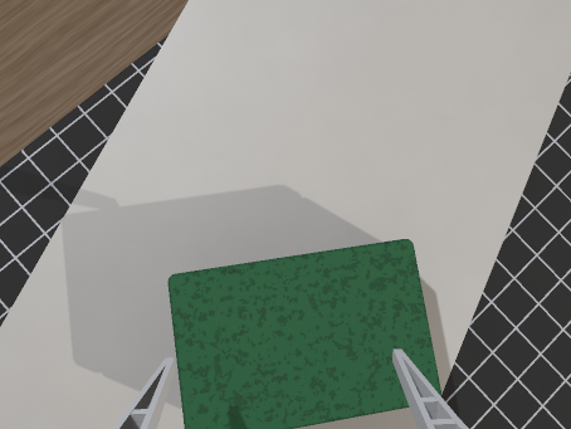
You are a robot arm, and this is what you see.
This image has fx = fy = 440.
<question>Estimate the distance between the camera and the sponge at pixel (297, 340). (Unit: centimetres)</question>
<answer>~18.1 cm</answer>
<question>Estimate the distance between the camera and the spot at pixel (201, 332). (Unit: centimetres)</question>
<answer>~18.0 cm</answer>
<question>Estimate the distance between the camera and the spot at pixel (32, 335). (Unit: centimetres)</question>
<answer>~21.2 cm</answer>
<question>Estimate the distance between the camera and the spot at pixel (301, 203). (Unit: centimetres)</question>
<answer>~22.5 cm</answer>
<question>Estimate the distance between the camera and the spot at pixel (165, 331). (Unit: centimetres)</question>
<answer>~21.4 cm</answer>
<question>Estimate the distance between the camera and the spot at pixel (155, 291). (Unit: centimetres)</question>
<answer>~21.7 cm</answer>
